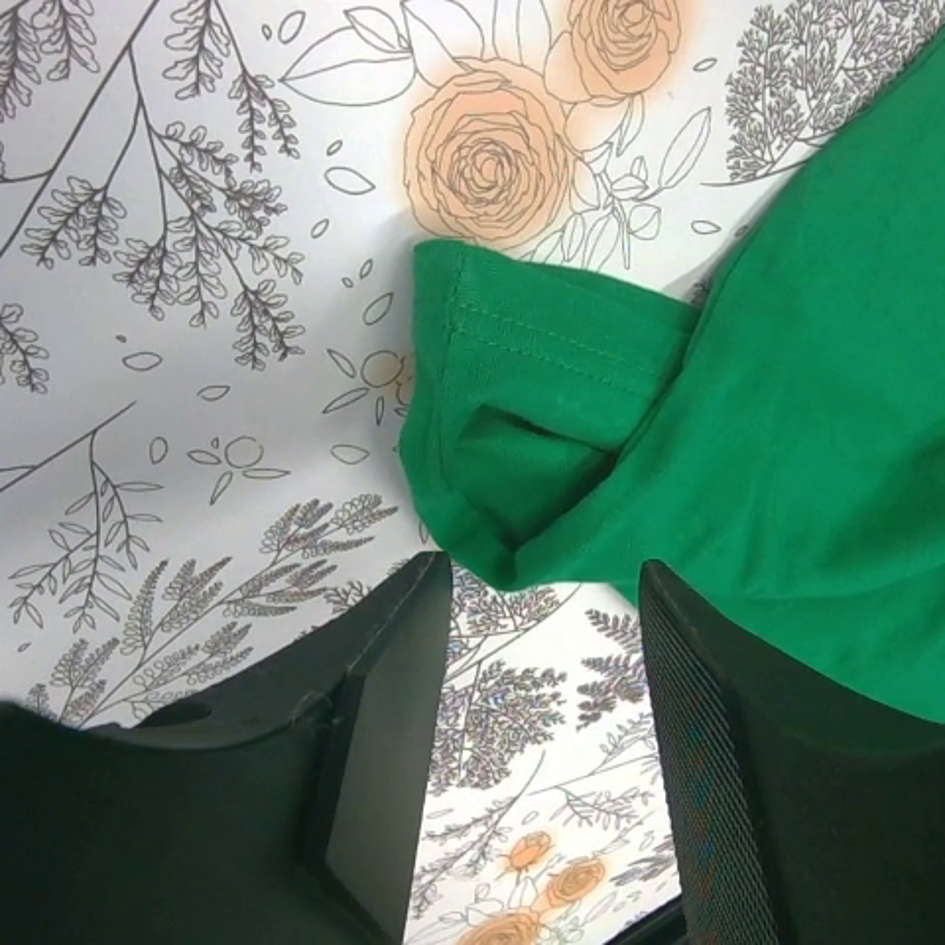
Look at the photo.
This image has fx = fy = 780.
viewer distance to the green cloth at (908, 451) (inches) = 10.0
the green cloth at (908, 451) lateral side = right
